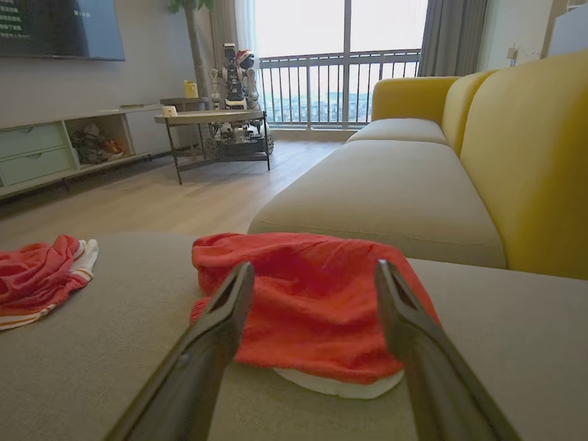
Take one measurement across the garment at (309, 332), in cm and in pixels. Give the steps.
Physical span ~ 12.9 cm
Endpoints: (303, 387), (322, 235)
Span in the image = sqrt((322 - 303)**2 + (387 - 235)**2) = 153 px
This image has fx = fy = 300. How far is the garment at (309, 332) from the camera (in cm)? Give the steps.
Depth = focal length * physical span / span in the image = 300 * 12.9 / 153 = 25.3 cm
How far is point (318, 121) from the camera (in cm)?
346.0
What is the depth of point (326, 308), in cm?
25.8
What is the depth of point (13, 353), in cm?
28.1
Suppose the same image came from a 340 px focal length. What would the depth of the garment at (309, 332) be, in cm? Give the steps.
Depth = focal length * physical span / span in the image = 340 * 12.9 / 153 = 28.7 cm
